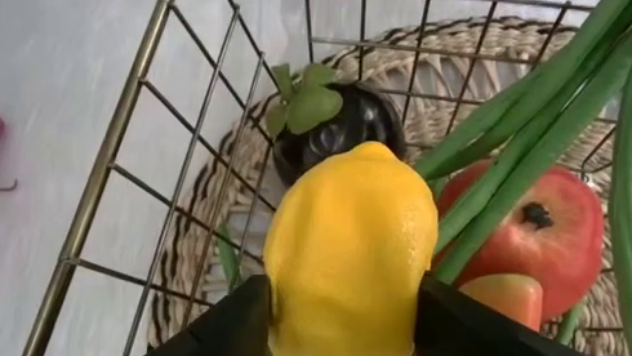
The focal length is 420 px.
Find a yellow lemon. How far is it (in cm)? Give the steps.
Pixel: (350, 266)
Opposite edges: (263, 255), (419, 288)
Size in pixels = √((419 − 263)² + (288 − 255)²) = 159 px
True size ≈ 3.8 cm
Depth = focal length × true size ÷ size in pixels = 420 × 3.8 ÷ 159 = 10.0 cm
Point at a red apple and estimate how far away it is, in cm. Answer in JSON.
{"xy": [541, 225], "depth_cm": 15.4}
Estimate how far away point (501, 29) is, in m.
0.262
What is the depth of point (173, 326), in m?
0.226
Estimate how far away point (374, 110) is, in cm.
18.3
